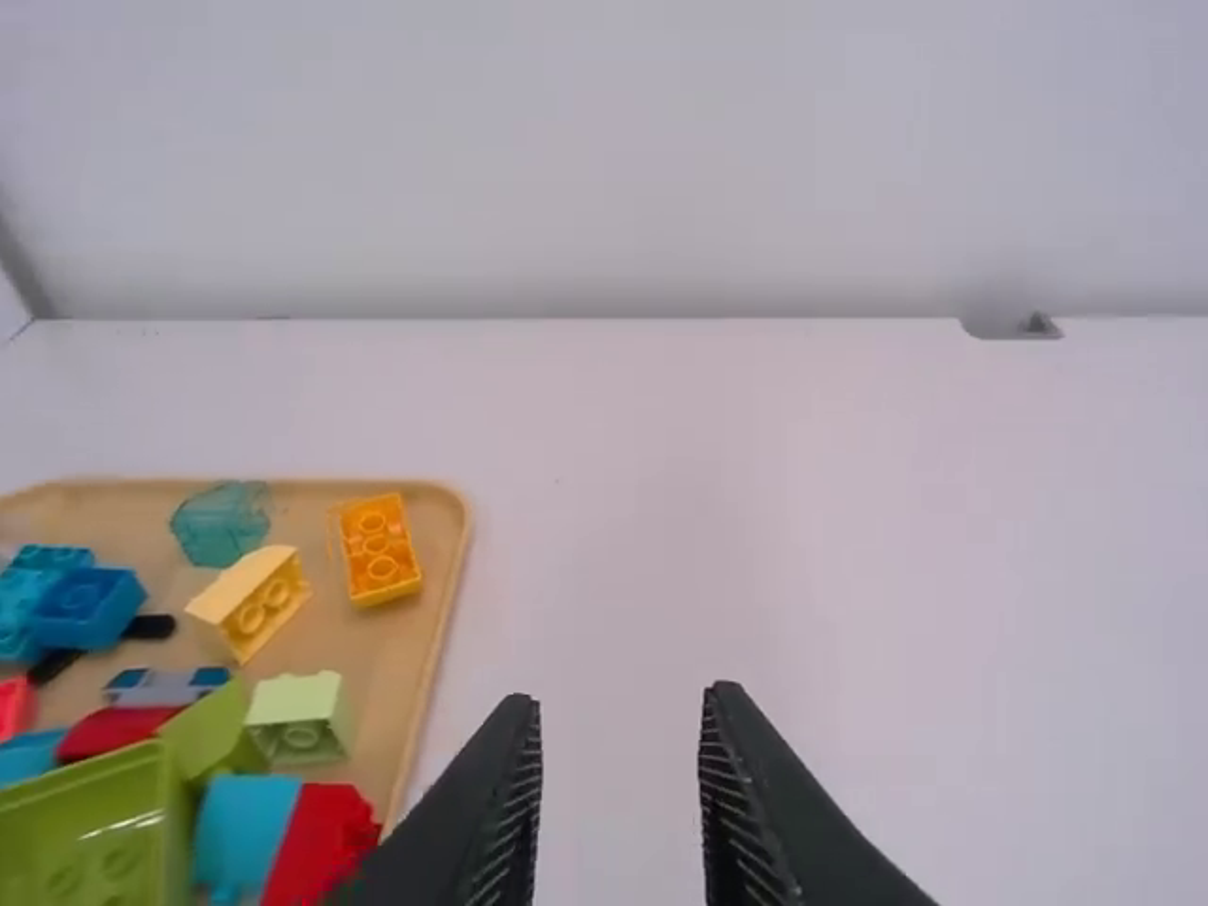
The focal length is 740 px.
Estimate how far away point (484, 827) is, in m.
0.061
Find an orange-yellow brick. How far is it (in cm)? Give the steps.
Location: (380, 548)
Edge pixels: (343, 557), (412, 544)
Apparent size = √((412 - 343)² + (557 - 544)²) = 70 px
Real size ≈ 3.2 cm
Depth = focal length × real size / apparent size = 740 × 3.2 / 70 = 33.8 cm
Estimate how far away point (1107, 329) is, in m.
0.532
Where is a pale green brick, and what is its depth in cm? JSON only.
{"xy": [299, 714], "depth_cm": 27.1}
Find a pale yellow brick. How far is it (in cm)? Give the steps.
Location: (251, 601)
Edge pixels: (224, 570), (280, 626)
Apparent size = √((280 - 224)² + (626 - 570)²) = 79 px
Real size ≈ 3.6 cm
Depth = focal length × real size / apparent size = 740 × 3.6 / 79 = 33.7 cm
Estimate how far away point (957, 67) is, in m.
0.465
